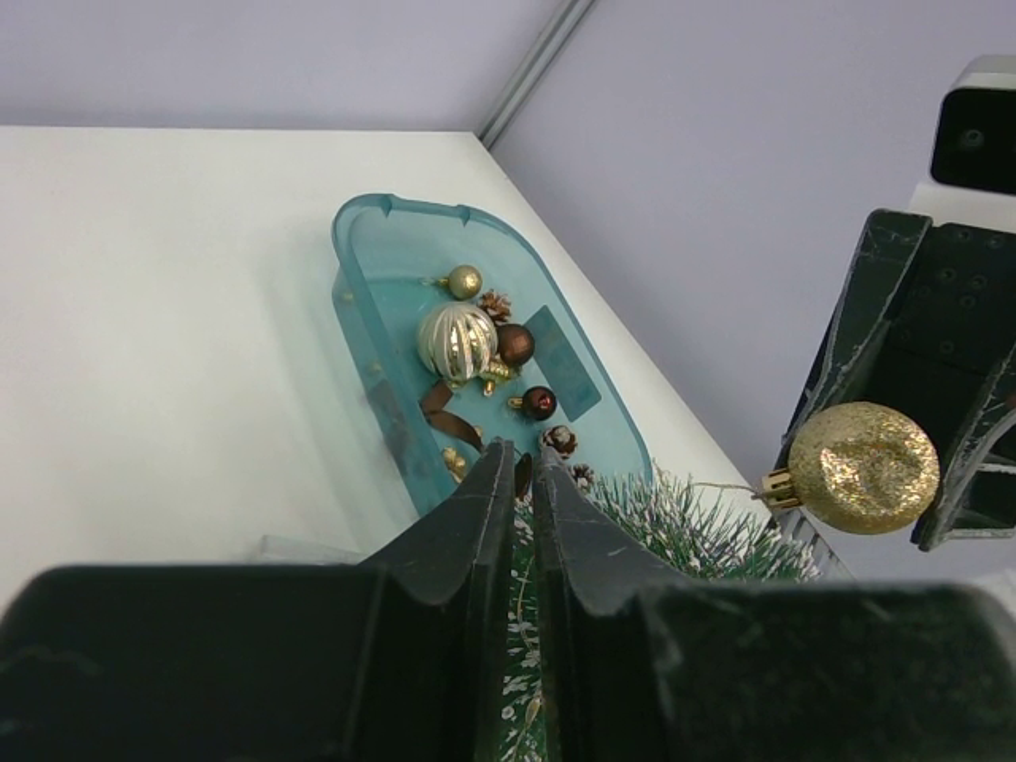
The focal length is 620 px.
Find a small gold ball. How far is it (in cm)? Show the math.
Position in the image: (862, 464)
Endpoints: (832, 524), (896, 411)
Span in the image = sqrt((896 - 832)**2 + (524 - 411)**2) = 130 px
True span ~ 3.6 cm
Depth = focal length * true span / span in the image = 620 * 3.6 / 130 = 17.2 cm
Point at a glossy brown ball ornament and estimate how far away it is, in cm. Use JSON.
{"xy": [537, 404], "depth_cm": 63.8}
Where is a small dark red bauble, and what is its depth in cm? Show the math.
Position in the image: (516, 345)
Endpoints: (515, 324), (515, 367)
Span in the image = 367 - 324 = 43 px
True span ~ 4.6 cm
Depth = focal length * true span / span in the image = 620 * 4.6 / 43 = 66.3 cm
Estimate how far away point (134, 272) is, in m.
0.486
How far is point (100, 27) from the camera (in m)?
0.493
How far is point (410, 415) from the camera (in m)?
0.476
